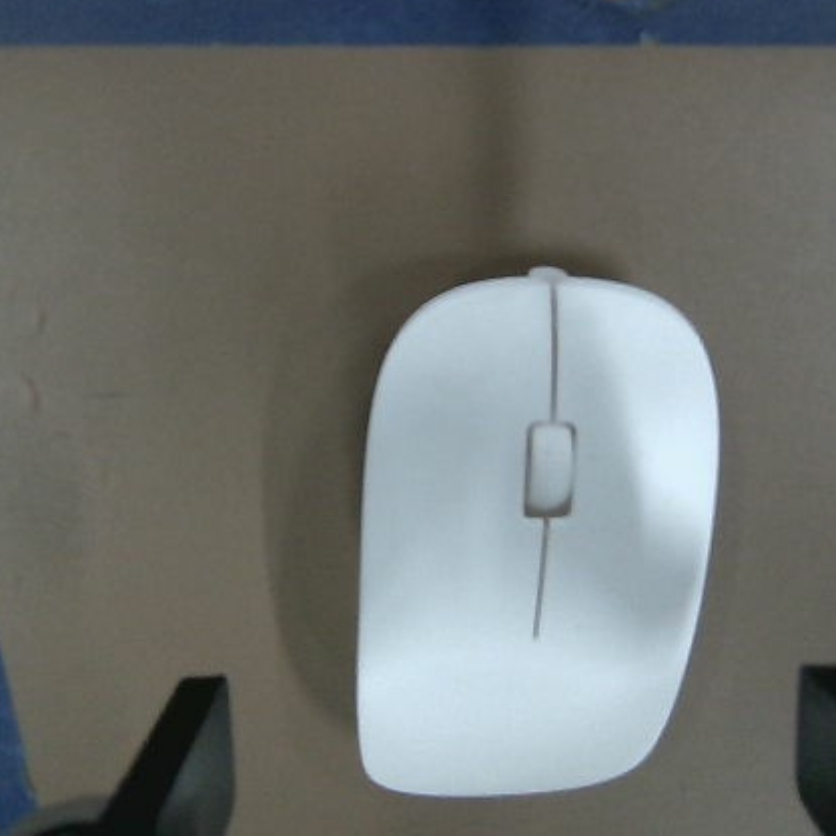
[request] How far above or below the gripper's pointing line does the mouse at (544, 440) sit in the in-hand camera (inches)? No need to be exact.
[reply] 2 inches up
